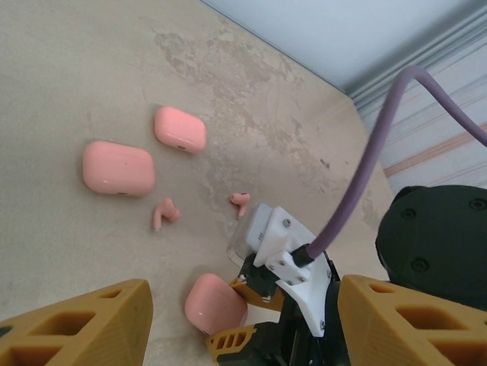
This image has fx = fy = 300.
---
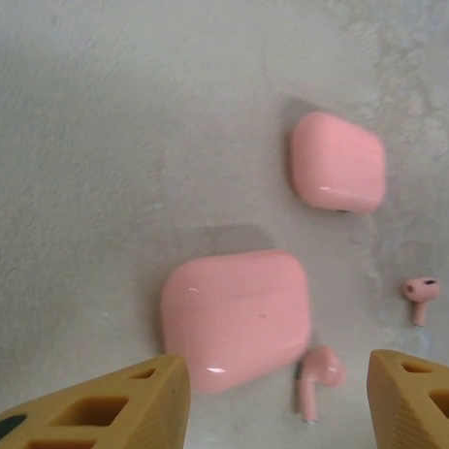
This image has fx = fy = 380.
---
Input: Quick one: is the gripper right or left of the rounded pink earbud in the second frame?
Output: left
